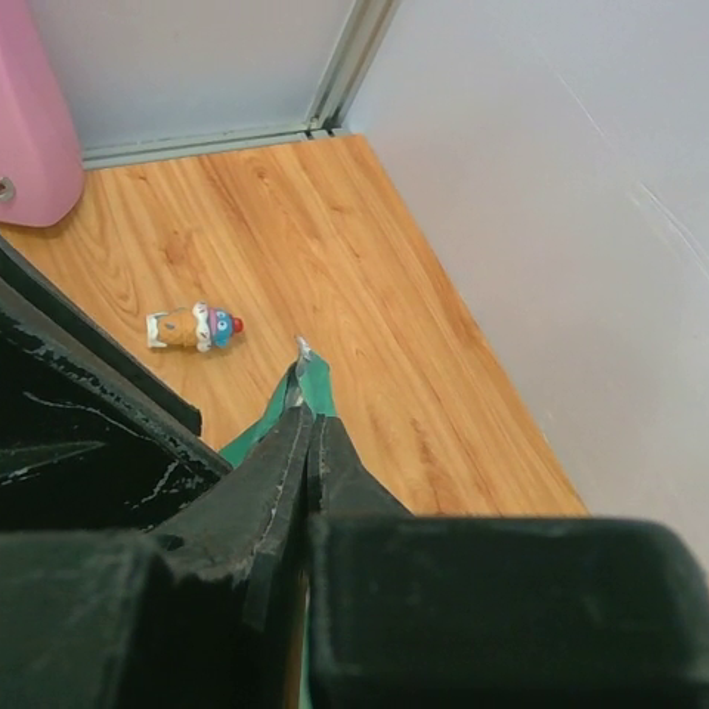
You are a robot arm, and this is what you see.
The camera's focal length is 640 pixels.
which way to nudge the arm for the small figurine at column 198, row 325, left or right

Left

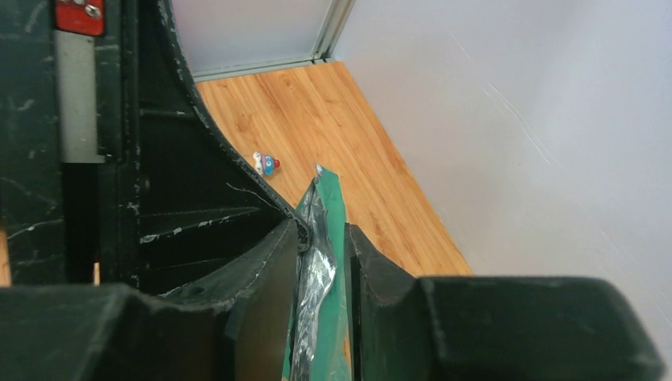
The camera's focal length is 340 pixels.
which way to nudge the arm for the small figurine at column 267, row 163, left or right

Left

